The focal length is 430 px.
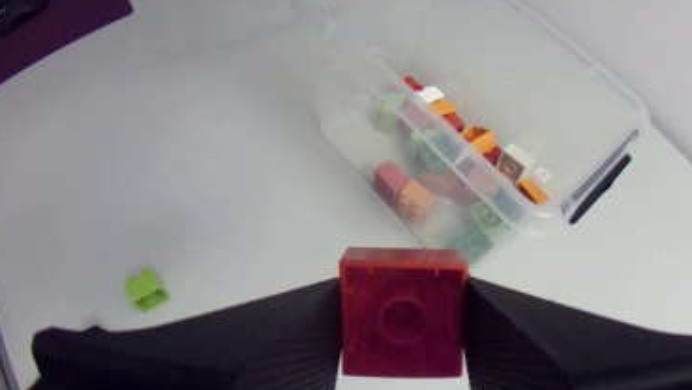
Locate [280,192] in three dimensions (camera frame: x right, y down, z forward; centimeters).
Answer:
(-6.7, -0.3, 43.1)

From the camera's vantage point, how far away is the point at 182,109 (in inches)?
18.89

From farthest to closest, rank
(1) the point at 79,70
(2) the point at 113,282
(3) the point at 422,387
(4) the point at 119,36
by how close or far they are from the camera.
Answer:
(4) the point at 119,36
(1) the point at 79,70
(2) the point at 113,282
(3) the point at 422,387

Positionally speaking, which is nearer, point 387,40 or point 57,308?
point 57,308

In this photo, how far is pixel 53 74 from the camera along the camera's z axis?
0.504 m

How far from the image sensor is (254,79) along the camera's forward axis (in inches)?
20.24

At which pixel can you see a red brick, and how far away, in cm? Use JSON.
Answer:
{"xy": [402, 310], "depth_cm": 9.7}

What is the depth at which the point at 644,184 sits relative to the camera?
1.547ft

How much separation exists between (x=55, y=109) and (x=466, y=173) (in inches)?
20.71

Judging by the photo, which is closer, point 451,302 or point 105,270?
point 451,302

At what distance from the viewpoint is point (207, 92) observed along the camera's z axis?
498 millimetres

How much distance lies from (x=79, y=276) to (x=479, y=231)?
374 mm

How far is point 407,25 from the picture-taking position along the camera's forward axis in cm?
44.6

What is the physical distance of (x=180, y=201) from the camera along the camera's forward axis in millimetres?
416

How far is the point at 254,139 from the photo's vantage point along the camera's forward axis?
46.3 centimetres

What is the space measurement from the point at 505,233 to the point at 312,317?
226 millimetres

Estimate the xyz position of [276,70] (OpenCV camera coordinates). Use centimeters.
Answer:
(-9.2, -15.8, 52.6)

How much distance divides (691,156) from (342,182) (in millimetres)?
555
